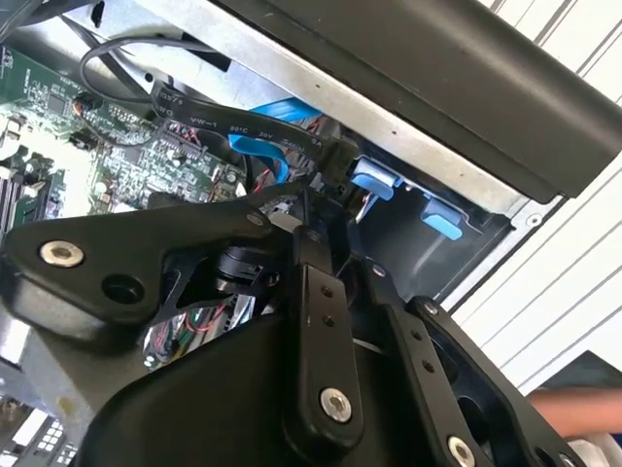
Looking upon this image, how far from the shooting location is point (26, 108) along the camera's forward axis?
0.910ft

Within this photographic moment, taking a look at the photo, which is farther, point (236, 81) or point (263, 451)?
point (236, 81)

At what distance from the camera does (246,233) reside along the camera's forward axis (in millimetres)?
107

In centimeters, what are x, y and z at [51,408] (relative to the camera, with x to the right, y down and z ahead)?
(-4.4, 3.0, 6.4)

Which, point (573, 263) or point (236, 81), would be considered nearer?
point (236, 81)

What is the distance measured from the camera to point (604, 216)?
31.3 cm

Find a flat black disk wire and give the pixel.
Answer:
(209, 122)

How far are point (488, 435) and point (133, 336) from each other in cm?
8.5

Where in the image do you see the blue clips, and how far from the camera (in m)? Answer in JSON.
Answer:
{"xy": [374, 180], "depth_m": 0.143}

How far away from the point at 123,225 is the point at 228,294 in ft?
0.118

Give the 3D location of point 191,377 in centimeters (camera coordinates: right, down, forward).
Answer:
(-2.0, 2.5, 6.7)

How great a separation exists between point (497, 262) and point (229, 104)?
141 millimetres

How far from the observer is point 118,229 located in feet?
0.273

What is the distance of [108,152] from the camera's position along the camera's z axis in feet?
0.943

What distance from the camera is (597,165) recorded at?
4.95 inches

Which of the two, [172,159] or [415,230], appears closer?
[415,230]

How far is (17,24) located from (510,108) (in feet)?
0.599

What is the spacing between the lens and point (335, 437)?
6.1 centimetres

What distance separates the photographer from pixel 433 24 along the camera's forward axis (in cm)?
11.0
